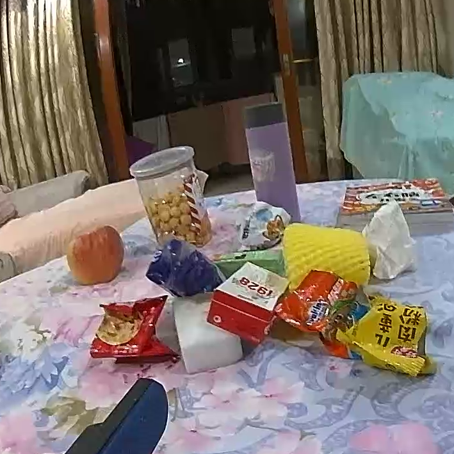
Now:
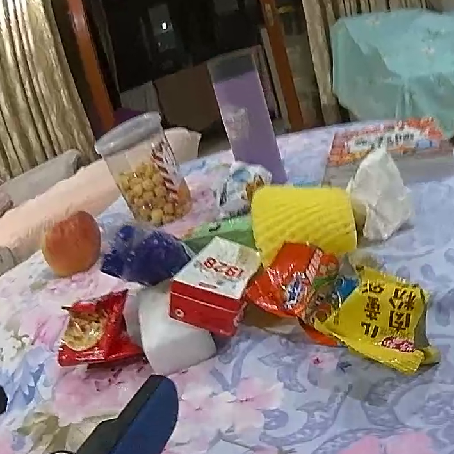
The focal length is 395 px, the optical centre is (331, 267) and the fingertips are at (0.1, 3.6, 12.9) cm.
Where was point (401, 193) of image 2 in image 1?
[407, 242]
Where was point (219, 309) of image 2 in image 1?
[254, 318]
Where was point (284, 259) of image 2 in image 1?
[310, 283]
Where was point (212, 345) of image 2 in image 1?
[240, 351]
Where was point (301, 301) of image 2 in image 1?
[322, 319]
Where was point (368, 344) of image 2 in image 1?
[379, 351]
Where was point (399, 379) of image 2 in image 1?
[401, 383]
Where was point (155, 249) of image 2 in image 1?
[195, 265]
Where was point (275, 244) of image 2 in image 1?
[302, 271]
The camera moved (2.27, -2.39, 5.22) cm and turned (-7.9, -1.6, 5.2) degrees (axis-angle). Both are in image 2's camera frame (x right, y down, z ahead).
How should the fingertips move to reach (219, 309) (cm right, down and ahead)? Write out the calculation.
Match in image 1: (254, 318)
Lens distortion: small
Without the rotation = (254, 318) rotated by (7.9, 1.6, -5.2) degrees = (268, 269)
Disparity in x = 268 - 219 = 49 px
Pixels from centre = 268 - 331 = -63 px
Depth = (focal length * move right - pixels from centre * move ahead) / disparity = (395 * 2.27 - (-63) * 5.22) / 49 = (896.65 - (-328.86)) / 49 = 1225.51 / 49 = 25.0 cm
Right of the camera ~ -7.3 cm
Down from the camera ~ 2.8 cm
From the fingertips = (right, down, depth) - fingertips = (-7.3, 2.8, 25.0) - (0.1, 3.6, 12.9) = (-7.4, -0.8, 12.1) cm
Would closing now pinch that exact spot? no
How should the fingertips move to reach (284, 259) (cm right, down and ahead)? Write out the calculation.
Match in image 1: (310, 283)
Lens distortion: small
Without the rotation = (310, 283) rotated by (7.9, 1.6, -5.2) degrees = (320, 230)
Disparity in x = 320 - 284 = 36 px
Pixels from centre = 320 - 331 = -11 px
Depth = (focal length * move right - pixels from centre * move ahead) / disparity = (395 * 2.27 - (-11) * 5.22) / 36 = (896.65 - (-57.42)) / 36 = 954.07 / 36 = 26.5 cm
Right of the camera = (x - centre x) * depth / focal length = (284 - 331) * 26.5 / 395 = -3.2 cm
Down from the camera = (y - centre y) * depth / focal length = (259 - 267) * 26.5 / 395 = -0.5 cm
From the fingertips = (right, down, depth) - fingertips = (-3.2, -0.5, 26.5) - (0.1, 3.6, 12.9) = (-3.3, -4.1, 13.6) cm
Would closing now pinch that exact spot? no
